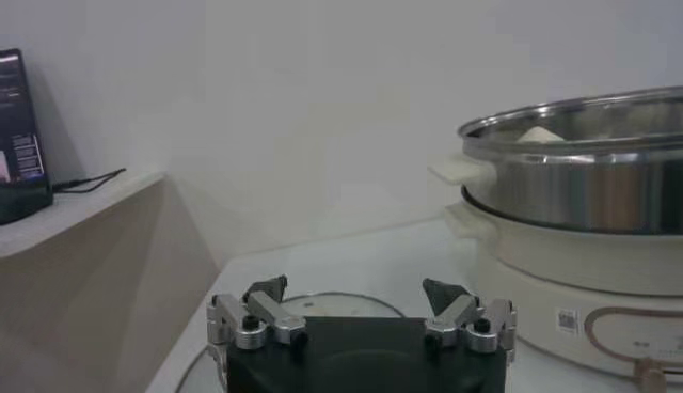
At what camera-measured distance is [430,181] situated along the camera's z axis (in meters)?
0.691

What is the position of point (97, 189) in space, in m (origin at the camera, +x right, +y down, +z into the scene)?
(-0.404, -0.014, 0.572)

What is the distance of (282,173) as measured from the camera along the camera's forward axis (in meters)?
0.683

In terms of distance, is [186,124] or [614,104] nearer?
[614,104]

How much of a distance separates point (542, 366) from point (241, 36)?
642 millimetres

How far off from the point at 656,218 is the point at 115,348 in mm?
980

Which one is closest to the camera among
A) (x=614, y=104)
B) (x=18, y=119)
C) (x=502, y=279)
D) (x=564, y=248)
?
(x=564, y=248)

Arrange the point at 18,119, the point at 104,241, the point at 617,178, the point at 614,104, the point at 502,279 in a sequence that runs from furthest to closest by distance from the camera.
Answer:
the point at 104,241 > the point at 18,119 > the point at 614,104 > the point at 502,279 > the point at 617,178

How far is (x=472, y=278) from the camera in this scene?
50.4cm

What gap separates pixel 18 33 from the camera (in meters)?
0.607

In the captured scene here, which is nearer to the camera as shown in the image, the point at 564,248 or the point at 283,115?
the point at 564,248

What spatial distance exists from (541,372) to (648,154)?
0.222m

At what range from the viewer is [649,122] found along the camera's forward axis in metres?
0.430

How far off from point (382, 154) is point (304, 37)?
0.821 ft

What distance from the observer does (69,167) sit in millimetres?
675

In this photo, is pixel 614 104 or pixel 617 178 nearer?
pixel 617 178

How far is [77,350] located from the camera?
792 mm

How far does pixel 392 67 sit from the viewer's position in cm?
62.8

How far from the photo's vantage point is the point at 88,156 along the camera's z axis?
2.197 ft

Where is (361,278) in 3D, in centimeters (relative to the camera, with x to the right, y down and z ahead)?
(2.9, 12.8, 56.2)

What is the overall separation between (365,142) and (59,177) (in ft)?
1.975

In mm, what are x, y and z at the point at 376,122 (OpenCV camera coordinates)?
(61, -141, 656)

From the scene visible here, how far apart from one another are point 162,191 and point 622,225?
28.05 inches
